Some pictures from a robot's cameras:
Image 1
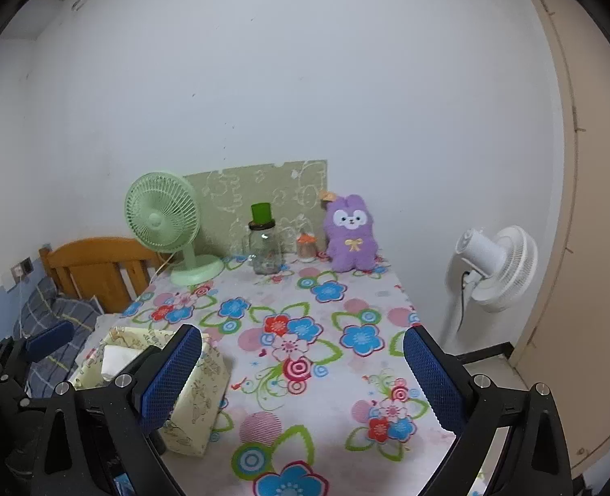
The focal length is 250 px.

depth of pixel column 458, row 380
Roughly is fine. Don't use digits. Sixty-two millimetres
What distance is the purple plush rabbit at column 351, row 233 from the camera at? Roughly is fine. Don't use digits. Six hundred forty-four millimetres
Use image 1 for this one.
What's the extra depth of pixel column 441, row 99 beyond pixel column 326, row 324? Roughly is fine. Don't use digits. One hundred thirty-four millimetres
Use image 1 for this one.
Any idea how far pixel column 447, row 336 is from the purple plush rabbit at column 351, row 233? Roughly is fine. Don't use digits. Seven hundred twenty-six millimetres
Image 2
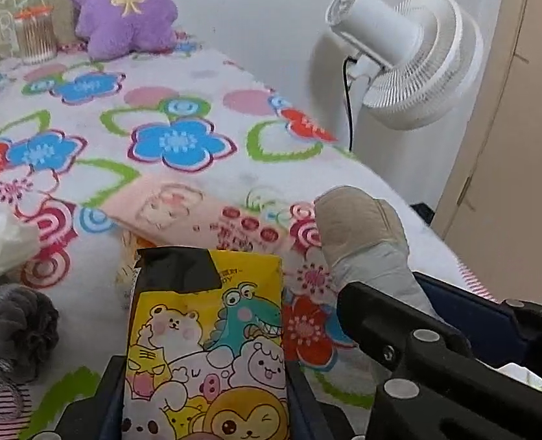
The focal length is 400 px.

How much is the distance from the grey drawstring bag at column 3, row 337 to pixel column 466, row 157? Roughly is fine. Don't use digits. One thousand two hundred ninety-eight millimetres
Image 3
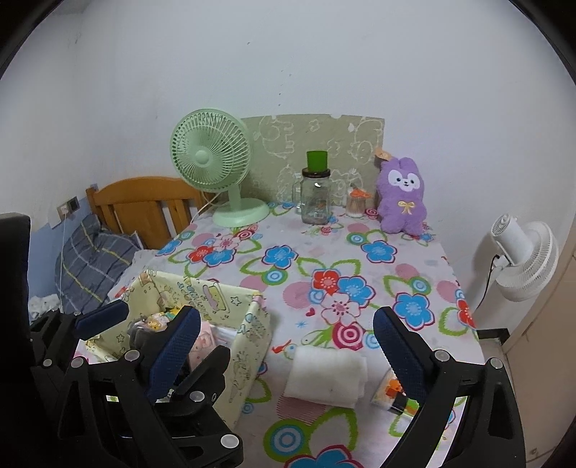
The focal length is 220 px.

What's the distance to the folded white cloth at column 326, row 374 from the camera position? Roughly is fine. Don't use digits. Two hundred twenty-five millimetres
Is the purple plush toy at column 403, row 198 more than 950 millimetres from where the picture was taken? No
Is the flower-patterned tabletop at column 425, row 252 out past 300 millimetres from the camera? Yes
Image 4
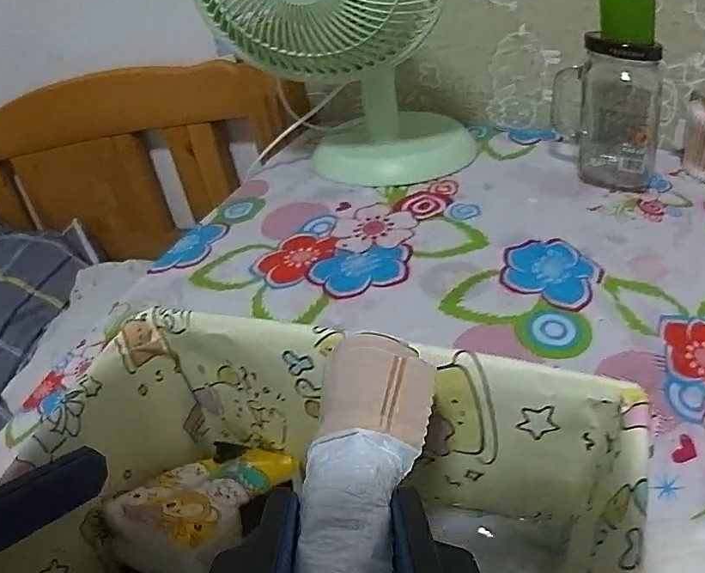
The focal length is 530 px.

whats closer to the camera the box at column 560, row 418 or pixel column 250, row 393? The box at column 560, row 418
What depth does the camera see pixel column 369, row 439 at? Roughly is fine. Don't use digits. One hundred sixteen millimetres
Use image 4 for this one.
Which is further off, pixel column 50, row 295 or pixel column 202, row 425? Pixel column 50, row 295
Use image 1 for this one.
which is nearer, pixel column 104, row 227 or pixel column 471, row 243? Pixel column 471, row 243
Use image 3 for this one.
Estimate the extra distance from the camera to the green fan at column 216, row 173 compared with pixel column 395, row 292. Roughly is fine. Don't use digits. One hundred twenty-three millimetres
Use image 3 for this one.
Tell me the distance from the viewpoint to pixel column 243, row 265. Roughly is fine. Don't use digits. Four hundred fifty millimetres
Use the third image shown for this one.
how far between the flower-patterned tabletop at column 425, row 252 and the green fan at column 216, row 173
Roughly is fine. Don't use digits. Five hundred twenty-one millimetres
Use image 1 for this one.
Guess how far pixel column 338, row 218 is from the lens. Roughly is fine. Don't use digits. Six hundred sixty-eight millimetres
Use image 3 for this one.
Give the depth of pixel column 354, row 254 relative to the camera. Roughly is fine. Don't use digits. Four hundred fifty-eight millimetres
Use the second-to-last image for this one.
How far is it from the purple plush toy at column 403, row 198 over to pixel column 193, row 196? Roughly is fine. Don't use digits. Six hundred eighty-six millimetres
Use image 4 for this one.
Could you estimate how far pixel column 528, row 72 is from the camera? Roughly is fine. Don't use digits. Five hundred forty-eight millimetres
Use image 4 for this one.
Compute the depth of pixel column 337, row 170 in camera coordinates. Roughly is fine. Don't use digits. Five hundred eighteen millimetres
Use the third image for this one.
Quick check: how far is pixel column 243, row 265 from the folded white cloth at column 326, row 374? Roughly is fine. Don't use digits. Two hundred eighty-four millimetres
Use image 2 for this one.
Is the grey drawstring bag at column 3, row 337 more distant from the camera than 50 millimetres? Yes
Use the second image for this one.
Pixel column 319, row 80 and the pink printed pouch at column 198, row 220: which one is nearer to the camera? The pink printed pouch at column 198, row 220
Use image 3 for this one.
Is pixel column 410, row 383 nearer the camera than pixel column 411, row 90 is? Yes
